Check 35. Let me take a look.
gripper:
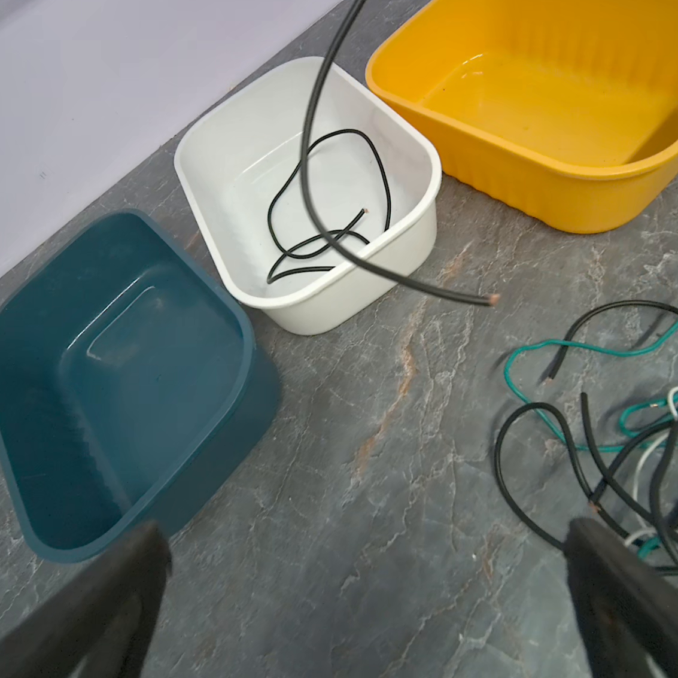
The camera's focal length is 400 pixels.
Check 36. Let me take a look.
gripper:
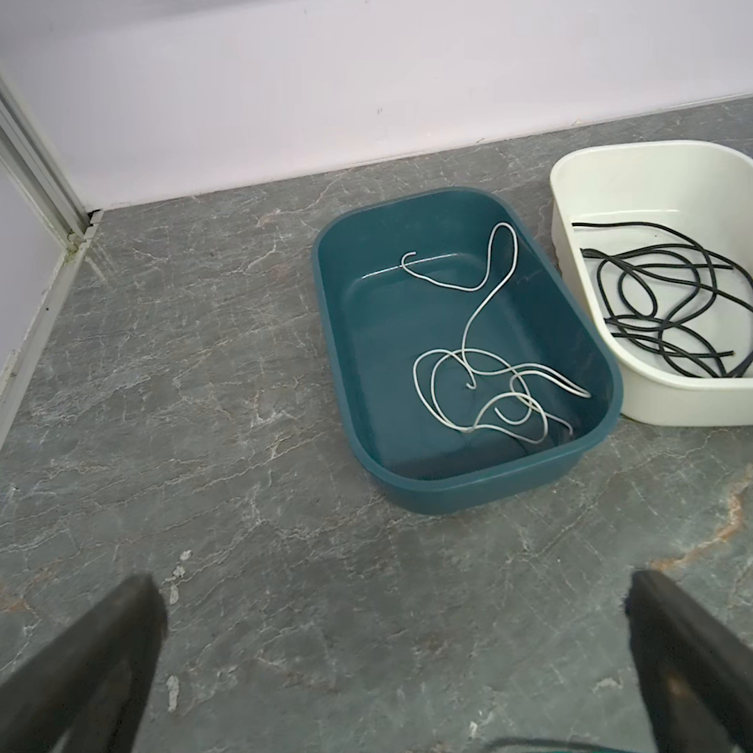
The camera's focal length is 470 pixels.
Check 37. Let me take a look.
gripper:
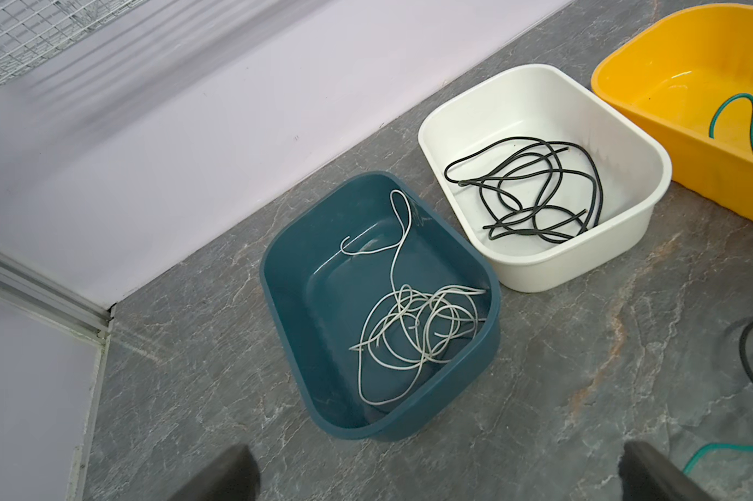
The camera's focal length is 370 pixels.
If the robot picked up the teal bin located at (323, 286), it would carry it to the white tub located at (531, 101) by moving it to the right in the frame.
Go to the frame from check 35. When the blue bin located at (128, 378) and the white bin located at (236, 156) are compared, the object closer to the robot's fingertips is the blue bin.
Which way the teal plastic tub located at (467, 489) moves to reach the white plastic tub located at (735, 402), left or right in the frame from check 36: right.
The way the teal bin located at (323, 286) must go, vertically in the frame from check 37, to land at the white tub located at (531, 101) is up.
